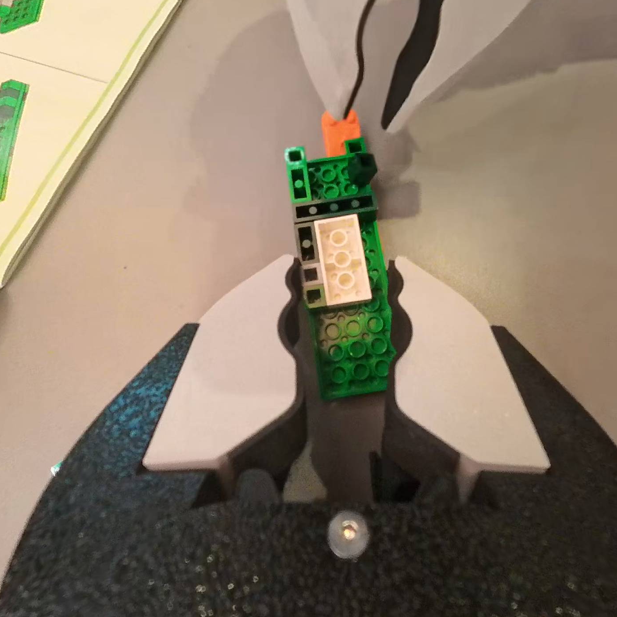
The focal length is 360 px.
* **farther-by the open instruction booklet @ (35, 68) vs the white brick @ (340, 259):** 4.6 cm
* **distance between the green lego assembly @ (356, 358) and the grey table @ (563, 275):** 9.7 cm
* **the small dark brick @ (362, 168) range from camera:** 13.0 cm
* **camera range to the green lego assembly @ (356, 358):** 13.3 cm
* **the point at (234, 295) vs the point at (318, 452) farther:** the point at (318, 452)
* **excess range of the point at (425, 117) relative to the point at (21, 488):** 2.5 cm
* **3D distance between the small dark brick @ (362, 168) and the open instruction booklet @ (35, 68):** 16.8 cm
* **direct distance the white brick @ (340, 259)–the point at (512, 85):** 13.6 cm
